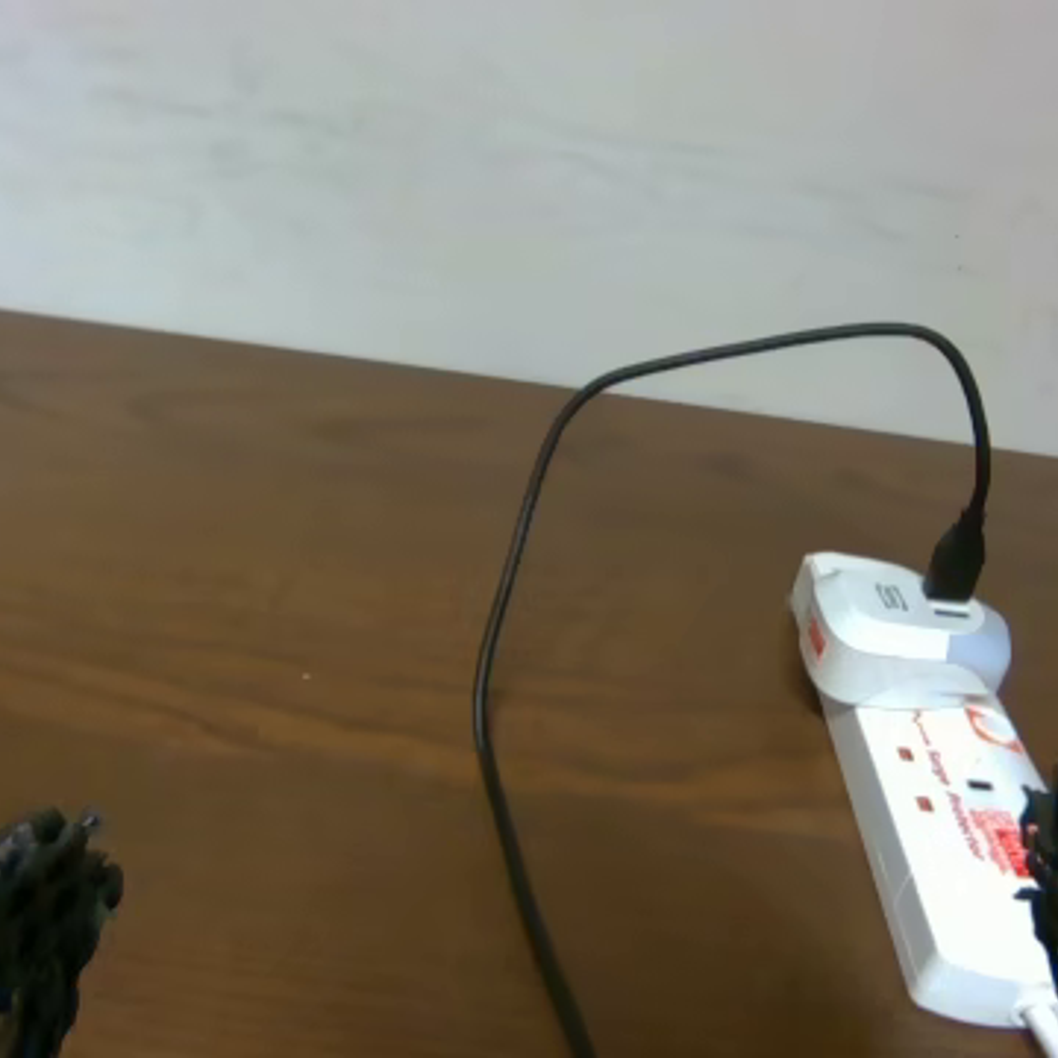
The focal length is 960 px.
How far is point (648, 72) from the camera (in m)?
0.53
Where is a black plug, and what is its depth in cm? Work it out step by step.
Position in the image: (956, 568)
Edge pixels: (943, 601), (974, 509)
Size in pixels = √((974 - 943)² + (601 - 509)²) = 97 px
Actual size ≈ 3.6 cm
Distance from the camera = focal length · actual size / size in pixels = 960 · 3.6 / 97 = 35.6 cm
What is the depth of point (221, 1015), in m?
0.25
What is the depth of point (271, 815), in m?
0.30
